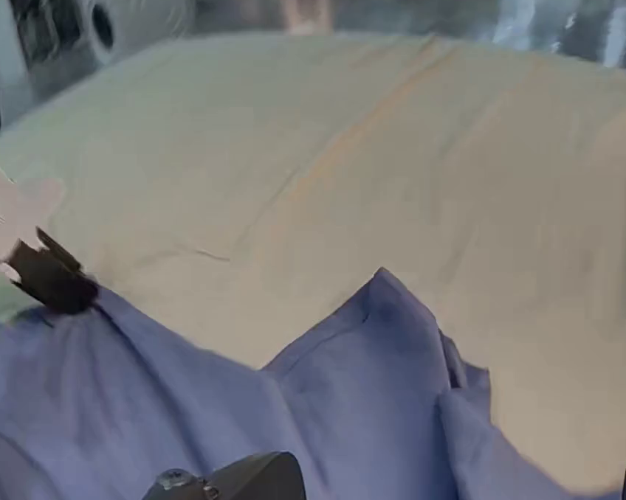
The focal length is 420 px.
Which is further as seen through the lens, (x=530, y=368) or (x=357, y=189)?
(x=357, y=189)

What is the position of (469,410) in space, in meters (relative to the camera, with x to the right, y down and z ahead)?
(0.086, 0.094, 0.219)

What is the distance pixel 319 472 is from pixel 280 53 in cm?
88.6

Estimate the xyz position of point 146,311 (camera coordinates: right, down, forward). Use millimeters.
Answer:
(-151, 51, 363)

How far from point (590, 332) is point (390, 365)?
5.89 inches

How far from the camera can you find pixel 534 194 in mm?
378

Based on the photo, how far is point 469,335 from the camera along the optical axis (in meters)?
0.276

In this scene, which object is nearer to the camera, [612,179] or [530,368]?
[530,368]

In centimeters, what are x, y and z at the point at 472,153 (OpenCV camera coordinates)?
(18.0, -11.5, 45.3)

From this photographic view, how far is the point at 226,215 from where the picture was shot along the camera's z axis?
0.442 meters

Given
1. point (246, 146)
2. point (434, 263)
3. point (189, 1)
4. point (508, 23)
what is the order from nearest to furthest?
point (434, 263)
point (246, 146)
point (189, 1)
point (508, 23)

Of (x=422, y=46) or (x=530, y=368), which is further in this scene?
(x=422, y=46)

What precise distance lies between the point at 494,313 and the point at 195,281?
0.257 meters

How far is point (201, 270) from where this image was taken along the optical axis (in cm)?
38.6

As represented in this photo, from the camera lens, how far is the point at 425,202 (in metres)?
0.397

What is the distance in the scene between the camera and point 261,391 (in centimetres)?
27.1

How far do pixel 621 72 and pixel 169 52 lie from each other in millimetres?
1210

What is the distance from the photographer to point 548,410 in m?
0.218

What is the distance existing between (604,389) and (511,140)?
34.5 cm

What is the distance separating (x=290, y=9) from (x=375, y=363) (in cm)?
482.6

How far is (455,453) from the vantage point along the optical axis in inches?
7.84

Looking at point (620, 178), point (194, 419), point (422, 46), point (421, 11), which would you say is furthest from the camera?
point (421, 11)

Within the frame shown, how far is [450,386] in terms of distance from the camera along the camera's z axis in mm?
241
